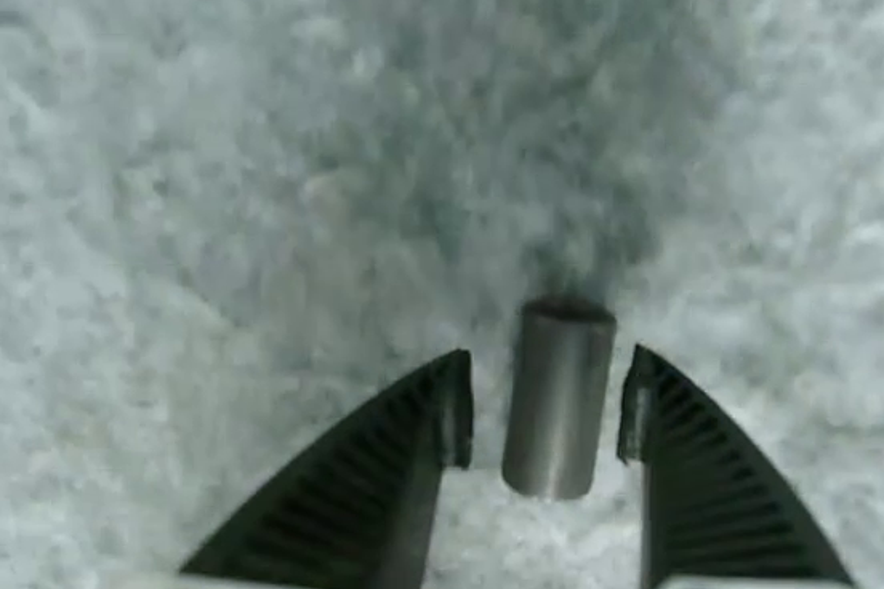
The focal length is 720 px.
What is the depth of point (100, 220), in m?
0.133
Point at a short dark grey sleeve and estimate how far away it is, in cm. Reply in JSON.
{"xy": [559, 397], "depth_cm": 12.9}
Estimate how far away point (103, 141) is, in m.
0.131
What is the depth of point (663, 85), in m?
0.132
